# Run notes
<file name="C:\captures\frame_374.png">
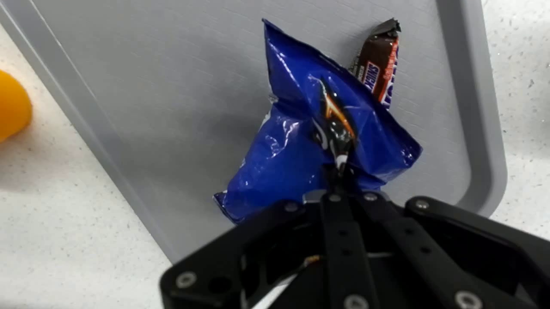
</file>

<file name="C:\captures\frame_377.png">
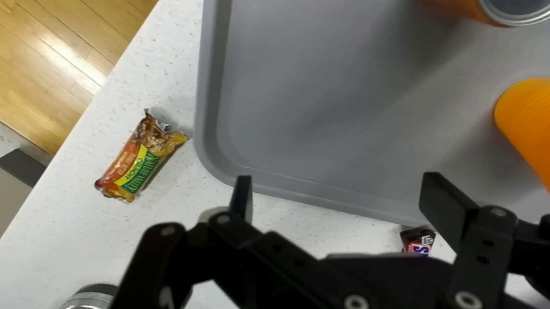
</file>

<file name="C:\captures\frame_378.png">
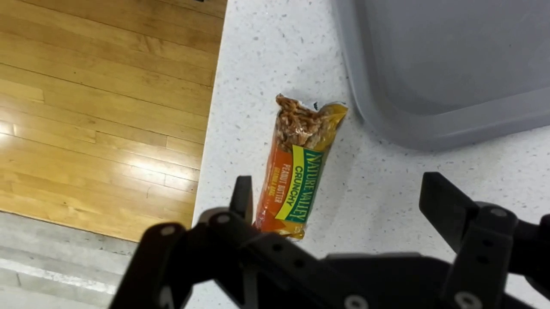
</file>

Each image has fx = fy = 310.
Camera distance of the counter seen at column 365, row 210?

Roughly 268 millimetres.

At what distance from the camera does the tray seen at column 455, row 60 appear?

Maybe 208 millimetres.

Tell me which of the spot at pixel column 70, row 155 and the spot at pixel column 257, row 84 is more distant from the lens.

It's the spot at pixel column 70, row 155.

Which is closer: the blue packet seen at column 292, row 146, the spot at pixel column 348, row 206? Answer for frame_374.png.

The spot at pixel column 348, row 206, I think.

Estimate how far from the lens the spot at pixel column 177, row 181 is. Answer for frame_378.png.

Approximately 1301 millimetres.

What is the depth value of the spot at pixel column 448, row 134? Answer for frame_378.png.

The spot at pixel column 448, row 134 sits about 217 millimetres away.

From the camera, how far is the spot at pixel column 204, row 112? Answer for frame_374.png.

Close to 255 millimetres.

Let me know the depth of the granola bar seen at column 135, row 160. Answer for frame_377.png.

Its depth is about 322 millimetres.

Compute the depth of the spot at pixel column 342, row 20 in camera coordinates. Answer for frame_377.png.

Looks like 264 millimetres.

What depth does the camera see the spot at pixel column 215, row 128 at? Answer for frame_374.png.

I'd estimate 261 millimetres.

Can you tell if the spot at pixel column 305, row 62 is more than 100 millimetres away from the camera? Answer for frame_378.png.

Yep

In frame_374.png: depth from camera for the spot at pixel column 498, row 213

The spot at pixel column 498, row 213 sits about 282 millimetres away.

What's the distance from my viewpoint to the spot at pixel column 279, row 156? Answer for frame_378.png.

224 millimetres, roughly.

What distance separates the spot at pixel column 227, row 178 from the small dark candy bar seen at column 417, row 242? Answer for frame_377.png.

Around 215 millimetres, point to point.

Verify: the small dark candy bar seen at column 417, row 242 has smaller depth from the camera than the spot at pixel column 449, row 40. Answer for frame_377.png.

Nope

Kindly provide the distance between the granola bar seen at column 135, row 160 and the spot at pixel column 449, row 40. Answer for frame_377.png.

About 314 millimetres.

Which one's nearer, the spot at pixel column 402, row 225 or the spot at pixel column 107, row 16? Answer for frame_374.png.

That would be the spot at pixel column 402, row 225.

